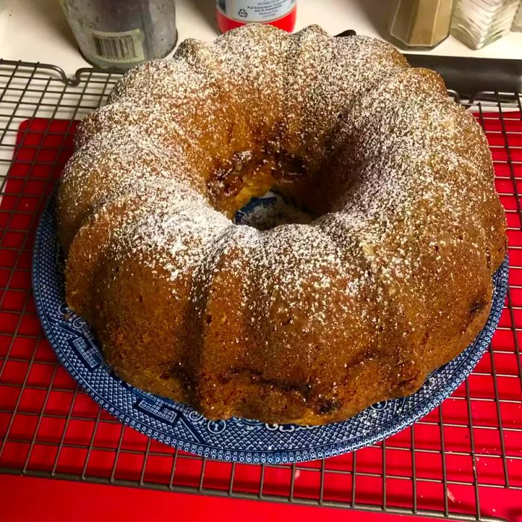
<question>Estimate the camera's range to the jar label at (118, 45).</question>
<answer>24.8 in.</answer>
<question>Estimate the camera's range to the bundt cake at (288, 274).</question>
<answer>16.9 in.</answer>
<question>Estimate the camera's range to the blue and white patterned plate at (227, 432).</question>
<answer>17.8 in.</answer>
